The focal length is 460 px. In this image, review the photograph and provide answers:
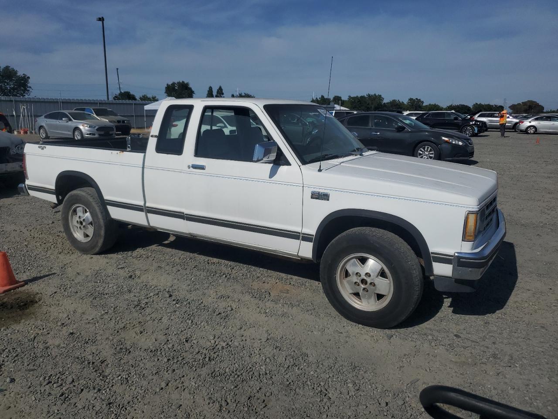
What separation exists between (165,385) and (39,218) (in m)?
5.64

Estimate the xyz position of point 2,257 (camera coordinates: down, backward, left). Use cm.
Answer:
(50, -478, 289)

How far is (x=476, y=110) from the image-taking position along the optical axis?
5188 cm

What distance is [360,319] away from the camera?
4.04m

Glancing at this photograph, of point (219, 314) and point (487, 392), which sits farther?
point (219, 314)

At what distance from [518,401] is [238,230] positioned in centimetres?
278

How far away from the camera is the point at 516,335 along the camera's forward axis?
389cm

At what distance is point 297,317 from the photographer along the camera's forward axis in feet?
13.9

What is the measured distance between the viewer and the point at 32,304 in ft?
14.9

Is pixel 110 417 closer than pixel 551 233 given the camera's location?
Yes

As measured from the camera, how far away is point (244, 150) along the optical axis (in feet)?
15.5

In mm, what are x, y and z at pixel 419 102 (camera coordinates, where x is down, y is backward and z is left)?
(-13944, -59562, -18317)

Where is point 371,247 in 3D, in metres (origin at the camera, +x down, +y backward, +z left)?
(0.32, -3.84, -0.78)

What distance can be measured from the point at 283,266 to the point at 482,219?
8.04 ft

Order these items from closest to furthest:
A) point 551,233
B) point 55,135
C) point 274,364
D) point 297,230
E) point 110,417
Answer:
point 110,417, point 274,364, point 297,230, point 551,233, point 55,135

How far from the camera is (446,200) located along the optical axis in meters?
3.62

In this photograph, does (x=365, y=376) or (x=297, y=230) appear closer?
(x=365, y=376)

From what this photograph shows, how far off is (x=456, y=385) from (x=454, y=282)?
2.70ft

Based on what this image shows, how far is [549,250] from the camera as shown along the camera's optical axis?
236 inches

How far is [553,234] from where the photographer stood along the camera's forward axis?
22.0 feet

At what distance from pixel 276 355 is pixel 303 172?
1.61m

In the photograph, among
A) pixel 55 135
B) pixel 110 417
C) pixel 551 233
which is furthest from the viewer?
pixel 55 135

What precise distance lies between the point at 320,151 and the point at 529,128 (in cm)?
3120
